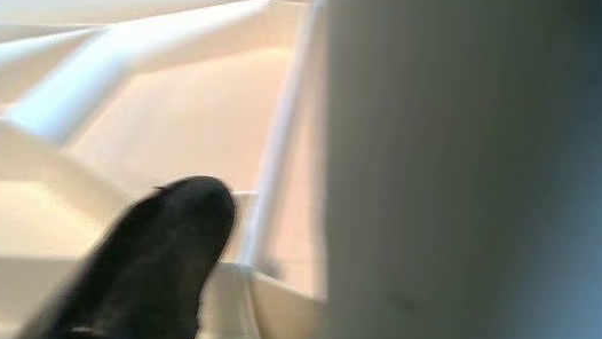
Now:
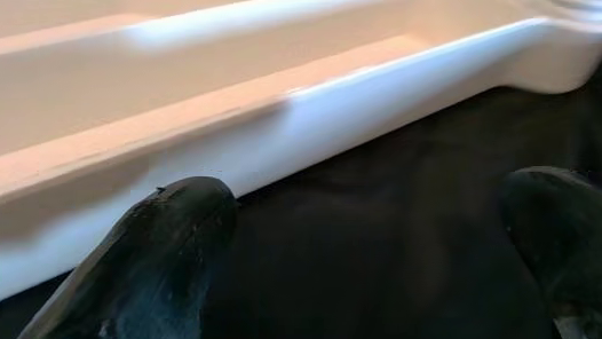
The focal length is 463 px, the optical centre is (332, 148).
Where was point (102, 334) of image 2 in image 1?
on the gripper
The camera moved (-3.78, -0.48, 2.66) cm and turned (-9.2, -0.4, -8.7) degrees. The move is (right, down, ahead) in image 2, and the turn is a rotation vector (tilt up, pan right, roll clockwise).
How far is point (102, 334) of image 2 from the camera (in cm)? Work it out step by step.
In image 1: it moves with the camera, so can't triangulate
Depth ≈ 5.7 cm
